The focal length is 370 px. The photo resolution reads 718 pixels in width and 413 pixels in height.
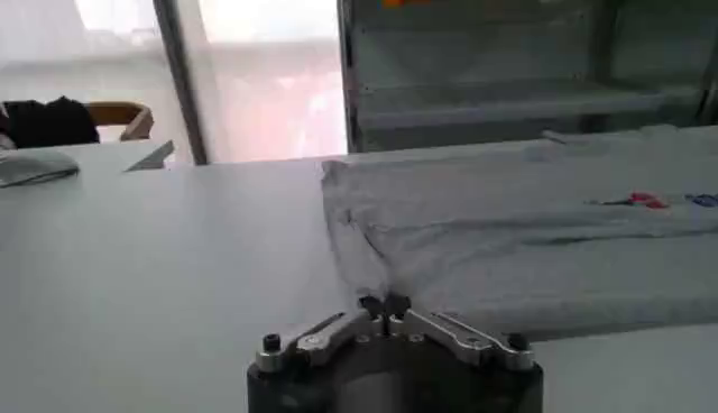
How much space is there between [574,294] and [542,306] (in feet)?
0.107

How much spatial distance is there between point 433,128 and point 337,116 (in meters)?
0.441

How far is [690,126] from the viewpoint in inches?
40.56

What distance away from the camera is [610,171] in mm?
426

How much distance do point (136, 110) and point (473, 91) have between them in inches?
50.13

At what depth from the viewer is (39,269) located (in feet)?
1.066

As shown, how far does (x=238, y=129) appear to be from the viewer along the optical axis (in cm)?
165.4

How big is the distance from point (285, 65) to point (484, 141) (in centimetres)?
86.7

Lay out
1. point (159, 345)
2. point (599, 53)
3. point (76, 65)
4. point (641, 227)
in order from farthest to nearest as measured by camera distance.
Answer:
point (76, 65) → point (599, 53) → point (641, 227) → point (159, 345)

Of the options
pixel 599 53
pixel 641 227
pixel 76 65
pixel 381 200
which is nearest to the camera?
pixel 641 227

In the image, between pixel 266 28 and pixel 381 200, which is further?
pixel 266 28

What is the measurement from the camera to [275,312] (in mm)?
254

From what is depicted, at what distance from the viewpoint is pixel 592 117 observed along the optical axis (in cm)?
138.4

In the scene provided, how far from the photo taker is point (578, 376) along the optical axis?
19.1 cm

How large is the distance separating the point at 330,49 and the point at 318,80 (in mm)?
131

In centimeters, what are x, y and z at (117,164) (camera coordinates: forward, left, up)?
(59.0, 39.0, 7.5)

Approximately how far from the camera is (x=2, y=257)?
1.140ft

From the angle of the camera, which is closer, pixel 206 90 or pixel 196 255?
pixel 196 255

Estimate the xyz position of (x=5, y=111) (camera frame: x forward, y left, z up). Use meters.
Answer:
(1.292, 1.244, 0.348)

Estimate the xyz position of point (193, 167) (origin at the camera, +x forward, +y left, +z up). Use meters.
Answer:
(0.545, 0.246, 0.064)

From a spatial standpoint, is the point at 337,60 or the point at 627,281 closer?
the point at 627,281

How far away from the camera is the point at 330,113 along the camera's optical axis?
1610 mm

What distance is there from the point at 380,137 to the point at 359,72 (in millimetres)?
250
